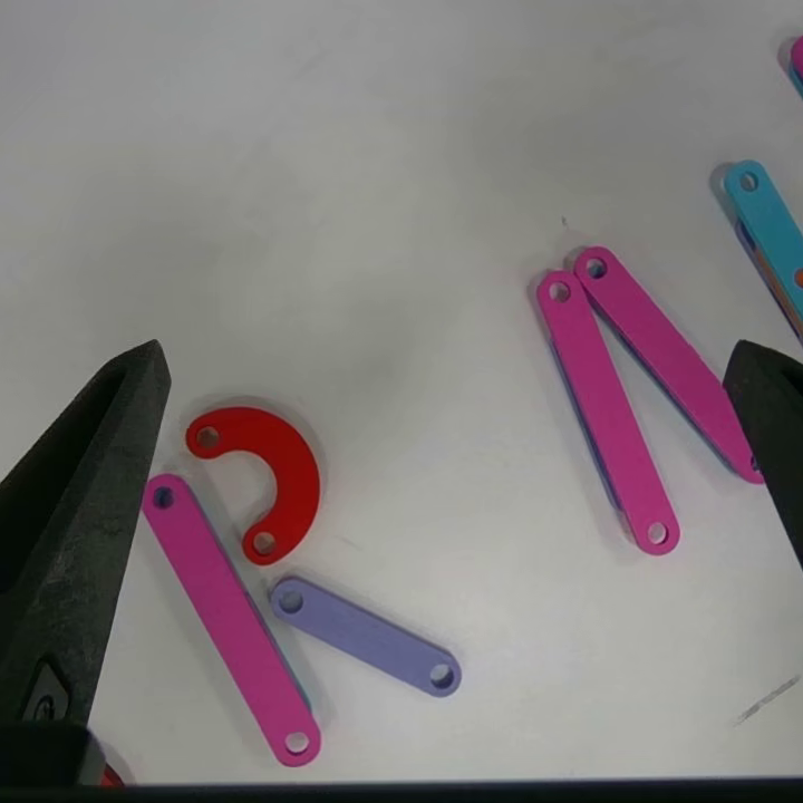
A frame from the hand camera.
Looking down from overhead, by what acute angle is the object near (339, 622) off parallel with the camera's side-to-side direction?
28 deg.

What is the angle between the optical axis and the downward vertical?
6 deg.

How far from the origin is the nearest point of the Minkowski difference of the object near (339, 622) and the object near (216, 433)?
0.3 inches.

